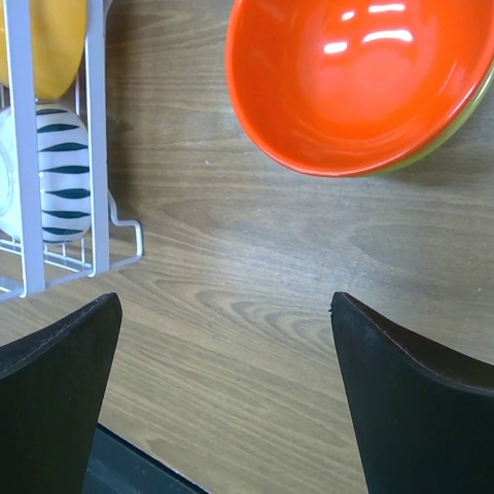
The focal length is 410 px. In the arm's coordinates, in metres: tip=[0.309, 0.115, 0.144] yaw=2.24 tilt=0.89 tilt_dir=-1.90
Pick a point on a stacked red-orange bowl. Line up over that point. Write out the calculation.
Stacked red-orange bowl: at (361, 83)
Going straight down, the gripper lands at: (343, 252)
Error right in the picture ~ 0.025 m
Error up in the picture ~ 0.088 m
Picture right, in the arm's axes = (cos(yaw), sin(yaw)) = (cos(2.24), sin(2.24)) = (-0.620, 0.784)
Picture up, in the arm's axes = (-sin(yaw), cos(yaw)) = (-0.784, -0.620)
Move = error right * picture right + error up * picture up = 0.025 * (-0.620, 0.784) + 0.088 * (-0.784, -0.620) = (-0.084, -0.035) m
New position = tip + move = (0.309, 0.115) + (-0.084, -0.035) = (0.225, 0.080) m
Length of the move = sqrt((-0.084)**2 + (-0.035)**2) = 0.091 m
Lined up already (within 0.02 m)? 0.091 >= 0.02, so no
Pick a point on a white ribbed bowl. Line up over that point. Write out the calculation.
White ribbed bowl: at (42, 175)
Going straight down, the gripper lands at: (343, 252)
Error right in the picture ~ -0.176 m
Error up in the picture ~ 0.050 m
Picture right, in the arm's axes = (cos(yaw), sin(yaw)) = (cos(2.24), sin(2.24)) = (-0.620, 0.784)
Picture up, in the arm's axes = (-sin(yaw), cos(yaw)) = (-0.784, -0.620)
Move = error right * picture right + error up * picture up = -0.176 * (-0.620, 0.784) + 0.050 * (-0.784, -0.620) = (0.070, -0.169) m
New position = tip + move = (0.309, 0.115) + (0.070, -0.169) = (0.379, -0.054) m
Length of the move = sqrt(0.070**2 + (-0.169)**2) = 0.183 m
Lined up already (within 0.02 m)? 0.183 >= 0.02, so no
